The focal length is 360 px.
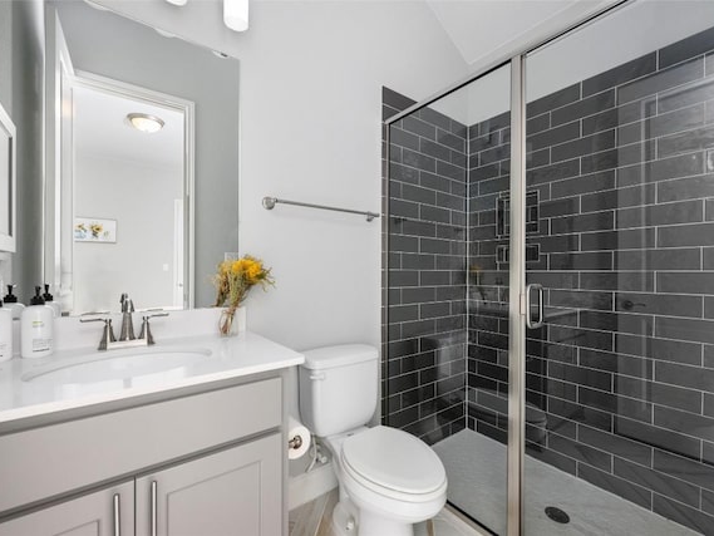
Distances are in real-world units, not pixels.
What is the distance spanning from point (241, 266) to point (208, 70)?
0.81 metres

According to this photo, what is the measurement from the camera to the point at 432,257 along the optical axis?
2.10m

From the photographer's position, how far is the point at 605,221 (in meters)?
1.70

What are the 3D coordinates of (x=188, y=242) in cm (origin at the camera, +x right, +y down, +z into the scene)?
(-66, -10, 144)

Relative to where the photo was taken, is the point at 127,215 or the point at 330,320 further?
the point at 330,320

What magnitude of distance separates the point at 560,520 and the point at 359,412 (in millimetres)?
981

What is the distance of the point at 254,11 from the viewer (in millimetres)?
1582

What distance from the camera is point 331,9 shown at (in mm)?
1821

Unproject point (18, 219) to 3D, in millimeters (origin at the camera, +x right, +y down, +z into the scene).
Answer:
(-1038, -150, 1125)

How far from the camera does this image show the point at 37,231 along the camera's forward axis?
3.83ft

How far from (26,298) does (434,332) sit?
5.92ft

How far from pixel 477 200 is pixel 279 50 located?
123cm

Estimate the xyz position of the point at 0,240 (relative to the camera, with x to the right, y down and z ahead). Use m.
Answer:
(-1.03, -0.08, 1.06)

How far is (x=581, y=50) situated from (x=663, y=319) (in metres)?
1.24

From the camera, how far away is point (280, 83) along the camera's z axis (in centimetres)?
166

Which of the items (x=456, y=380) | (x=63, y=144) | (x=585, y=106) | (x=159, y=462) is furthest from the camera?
(x=456, y=380)

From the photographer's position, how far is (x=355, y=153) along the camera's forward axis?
6.36 ft

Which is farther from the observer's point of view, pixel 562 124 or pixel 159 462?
pixel 562 124

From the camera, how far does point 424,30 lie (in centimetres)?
229

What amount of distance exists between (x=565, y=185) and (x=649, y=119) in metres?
0.42

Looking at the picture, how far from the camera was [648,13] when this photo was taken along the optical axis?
1484 mm

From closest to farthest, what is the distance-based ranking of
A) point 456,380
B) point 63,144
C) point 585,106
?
1. point 63,144
2. point 585,106
3. point 456,380

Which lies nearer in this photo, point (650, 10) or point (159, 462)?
point (159, 462)
